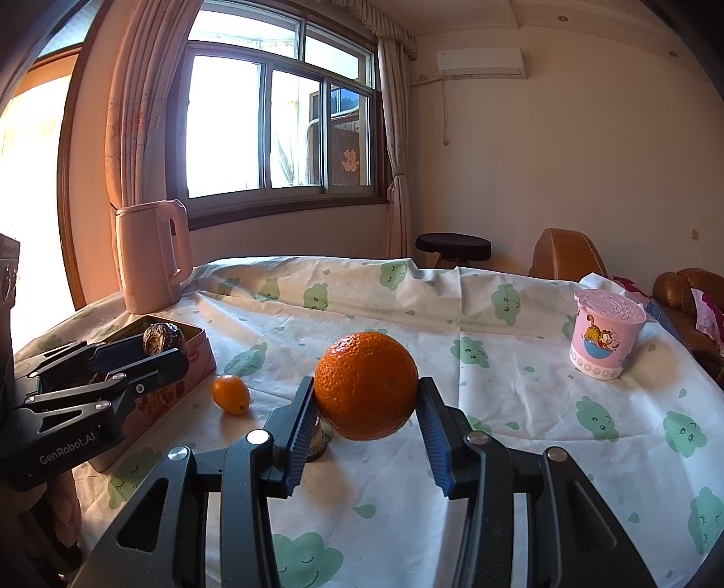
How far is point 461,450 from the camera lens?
0.071m

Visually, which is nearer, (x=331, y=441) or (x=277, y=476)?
(x=277, y=476)

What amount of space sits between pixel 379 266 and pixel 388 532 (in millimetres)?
373

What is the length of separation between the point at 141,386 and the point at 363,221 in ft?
7.072

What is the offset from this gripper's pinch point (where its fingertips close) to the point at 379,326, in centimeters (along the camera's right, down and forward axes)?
(1.9, -1.7, 24.7)

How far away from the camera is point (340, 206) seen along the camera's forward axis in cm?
189.0

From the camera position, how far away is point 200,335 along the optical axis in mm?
261

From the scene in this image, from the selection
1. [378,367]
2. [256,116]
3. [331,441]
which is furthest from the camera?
[256,116]

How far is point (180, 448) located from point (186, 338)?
28.8cm

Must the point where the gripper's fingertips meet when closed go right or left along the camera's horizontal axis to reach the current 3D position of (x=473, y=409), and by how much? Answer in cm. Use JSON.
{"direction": "right", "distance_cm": 9.3}

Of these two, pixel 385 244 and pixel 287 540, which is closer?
pixel 287 540

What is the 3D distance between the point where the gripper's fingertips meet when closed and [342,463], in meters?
0.091

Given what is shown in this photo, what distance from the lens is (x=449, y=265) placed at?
2066 mm

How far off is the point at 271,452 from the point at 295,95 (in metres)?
2.050

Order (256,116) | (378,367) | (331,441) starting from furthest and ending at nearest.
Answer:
(256,116) > (331,441) > (378,367)

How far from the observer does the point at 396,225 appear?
231.0cm

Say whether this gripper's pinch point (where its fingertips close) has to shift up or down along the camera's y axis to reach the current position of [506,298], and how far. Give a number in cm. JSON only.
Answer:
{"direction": "up", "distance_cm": 5.6}

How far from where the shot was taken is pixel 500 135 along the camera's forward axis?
1.797m

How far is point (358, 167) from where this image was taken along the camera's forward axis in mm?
2126

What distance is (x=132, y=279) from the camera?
401 mm

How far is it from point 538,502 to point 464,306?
333 mm

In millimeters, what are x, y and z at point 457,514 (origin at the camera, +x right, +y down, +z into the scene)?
(58, 127, 133)

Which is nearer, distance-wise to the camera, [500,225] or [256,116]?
[256,116]

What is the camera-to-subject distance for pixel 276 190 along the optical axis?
1.479 metres

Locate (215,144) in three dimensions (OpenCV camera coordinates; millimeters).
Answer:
(-787, -881, 1112)

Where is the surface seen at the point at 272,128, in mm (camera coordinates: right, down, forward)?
(-547, -1077, 1310)

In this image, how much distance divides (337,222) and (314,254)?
0.310 meters
